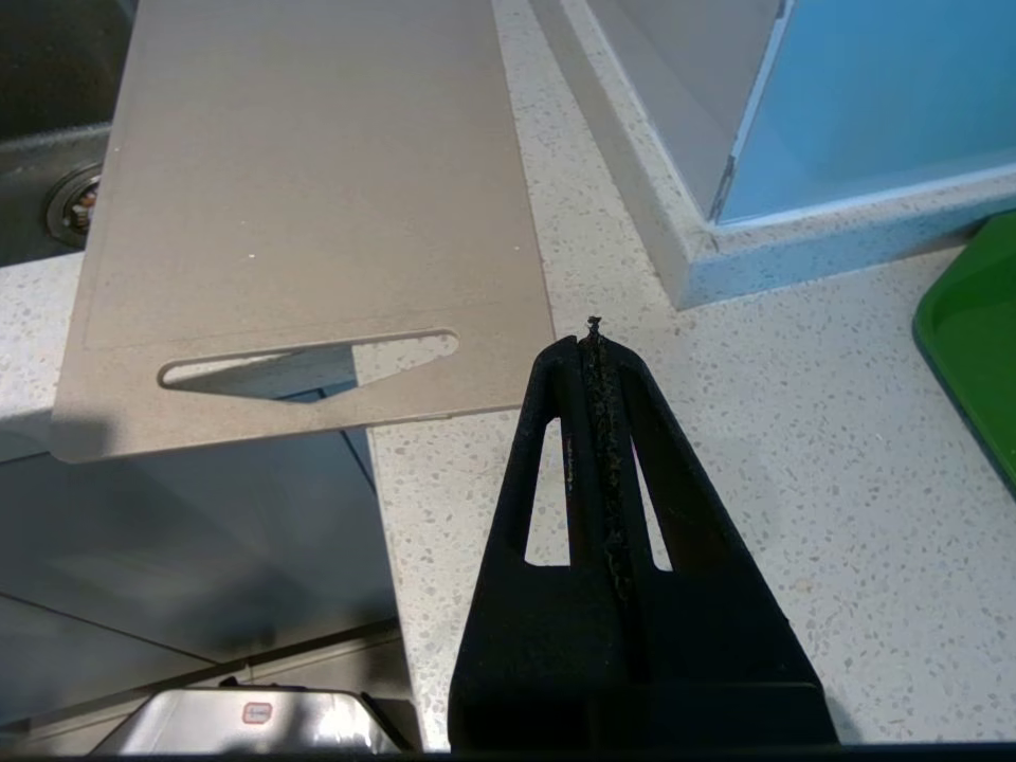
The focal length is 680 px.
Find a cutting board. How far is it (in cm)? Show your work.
Position in the image: (314, 223)
Opposite edges: (91, 234), (524, 180)
Apparent size = √((524 − 91)² + (234 − 180)²) = 436 px
Real size ≈ 25.6 cm
Distance = focal length × real size ÷ apparent size = 680 × 25.6 ÷ 436 = 39.9 cm
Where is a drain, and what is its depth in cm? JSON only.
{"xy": [70, 204], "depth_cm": 67.6}
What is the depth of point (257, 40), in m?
0.467
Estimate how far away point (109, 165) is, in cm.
41.6
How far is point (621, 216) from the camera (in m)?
0.408
